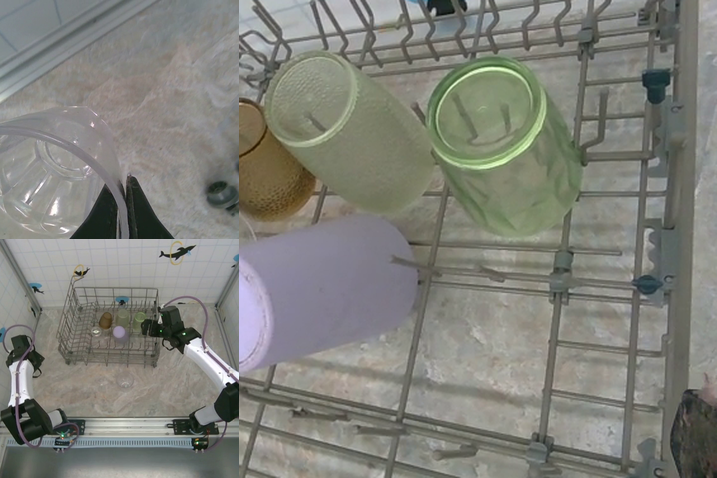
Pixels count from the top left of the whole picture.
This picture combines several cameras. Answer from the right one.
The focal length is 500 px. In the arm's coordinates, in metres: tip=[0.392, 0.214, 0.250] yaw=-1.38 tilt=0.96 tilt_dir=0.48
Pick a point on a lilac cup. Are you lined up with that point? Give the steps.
Lilac cup: pixel (296, 294)
Going straight down, the gripper lands at: (578, 456)
Error right in the picture ≈ -0.110 m
Error up in the picture ≈ 0.071 m
Picture right, in the arm's axes = (cos(yaw), sin(yaw)) = (cos(-1.38), sin(-1.38)) = (0.190, -0.982)
Picture up, in the arm's axes = (-sin(yaw), cos(yaw)) = (0.982, 0.190)
Move = error right · picture right + error up · picture up = -0.110 · (0.190, -0.982) + 0.071 · (0.982, 0.190) = (0.049, 0.122) m
Goal = tip + move = (0.392, 0.214) + (0.049, 0.122) = (0.441, 0.336) m
Length of the move = √(0.049² + 0.122²) = 0.131 m
Lined up (within 0.02 m)? 0.131 ≥ 0.02, so no
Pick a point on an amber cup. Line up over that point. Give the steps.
Amber cup: pixel (252, 161)
Going straight down, the gripper lands at: (578, 456)
Error right in the picture ≈ -0.179 m
Error up in the picture ≈ 0.183 m
Picture right, in the arm's axes = (cos(yaw), sin(yaw)) = (cos(-1.38), sin(-1.38)) = (0.190, -0.982)
Picture up, in the arm's axes = (-sin(yaw), cos(yaw)) = (0.982, 0.190)
Move = error right · picture right + error up · picture up = -0.179 · (0.190, -0.982) + 0.183 · (0.982, 0.190) = (0.146, 0.211) m
Goal = tip + move = (0.392, 0.214) + (0.146, 0.211) = (0.538, 0.425) m
Length of the move = √(0.146² + 0.211²) = 0.257 m
Lined up before moving (within 0.02 m)? 0.257 ≥ 0.02, so no
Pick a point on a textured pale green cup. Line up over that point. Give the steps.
Textured pale green cup: pixel (353, 130)
Going straight down, the gripper lands at: (578, 456)
Error right in the picture ≈ -0.084 m
Error up in the picture ≈ 0.163 m
Picture right, in the arm's axes = (cos(yaw), sin(yaw)) = (cos(-1.38), sin(-1.38)) = (0.190, -0.982)
Picture up, in the arm's axes = (-sin(yaw), cos(yaw)) = (0.982, 0.190)
Move = error right · picture right + error up · picture up = -0.084 · (0.190, -0.982) + 0.163 · (0.982, 0.190) = (0.144, 0.113) m
Goal = tip + move = (0.392, 0.214) + (0.144, 0.113) = (0.536, 0.327) m
Length of the move = √(0.144² + 0.113²) = 0.183 m
Lined up before moving (within 0.02 m)? 0.183 ≥ 0.02, so no
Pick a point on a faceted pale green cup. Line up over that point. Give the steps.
Faceted pale green cup: pixel (499, 149)
Going straight down, the gripper lands at: (578, 456)
Error right in the picture ≈ -0.006 m
Error up in the picture ≈ 0.137 m
Picture right, in the arm's axes = (cos(yaw), sin(yaw)) = (cos(-1.38), sin(-1.38)) = (0.190, -0.982)
Picture up, in the arm's axes = (-sin(yaw), cos(yaw)) = (0.982, 0.190)
Move = error right · picture right + error up · picture up = -0.006 · (0.190, -0.982) + 0.137 · (0.982, 0.190) = (0.133, 0.032) m
Goal = tip + move = (0.392, 0.214) + (0.133, 0.032) = (0.525, 0.246) m
Length of the move = √(0.133² + 0.032²) = 0.137 m
Lined up before moving (within 0.02 m)? 0.137 ≥ 0.02, so no
